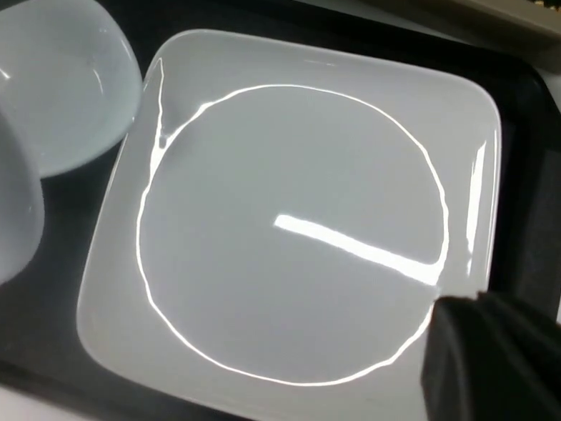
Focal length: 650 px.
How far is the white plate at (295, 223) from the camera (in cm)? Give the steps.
True size: about 24.5 cm
Opposite edges: (105, 196), (487, 273)
Apparent size = sqrt((487 - 105)^2 + (273 - 196)^2) = 390 px
Distance = focal length * true size / apparent size = 650 * 24.5 / 390 = 40.8 cm
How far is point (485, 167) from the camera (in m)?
0.418
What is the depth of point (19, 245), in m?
0.255
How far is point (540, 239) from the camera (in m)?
0.400
